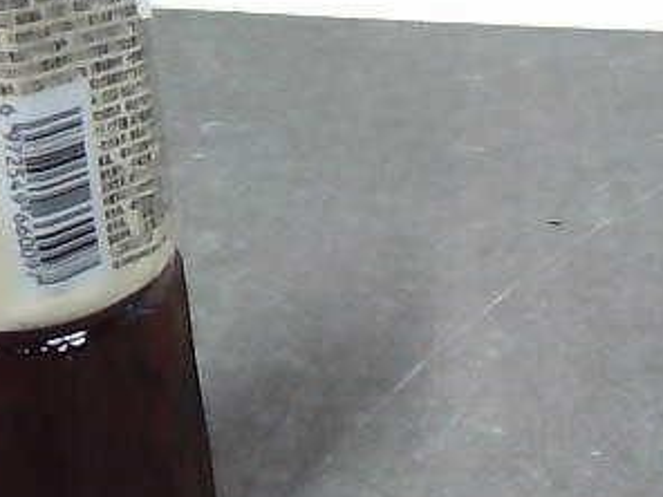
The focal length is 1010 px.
How far is the spot at (x=202, y=419) located from the spot at (x=426, y=289) (cm)? Answer: They're about 16.2 centimeters apart.
Pick the nearer of the spot at (x=426, y=289) and the spot at (x=39, y=469). Answer: The spot at (x=39, y=469), I think.
Check whether the distance from the camera to the spot at (x=623, y=202) exceeds 84 centimeters. Answer: no
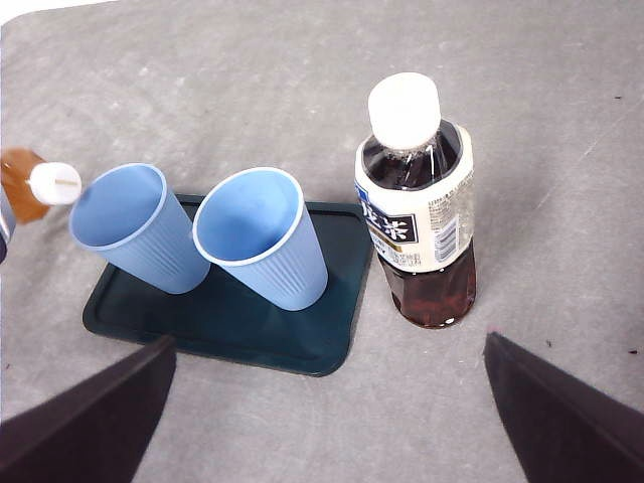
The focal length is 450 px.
How far is the dark bottle seen at (x=418, y=216) located from the spot at (x=46, y=410) (cm)? Answer: They're about 17.5 centimeters apart.
Pick the nearer of the spot at (x=46, y=410) and the dark bottle seen at (x=418, y=216). Answer: The spot at (x=46, y=410), I think.
Check whether the distance from the camera to the spot at (x=590, y=249) exceeds 24 centimeters. Answer: yes
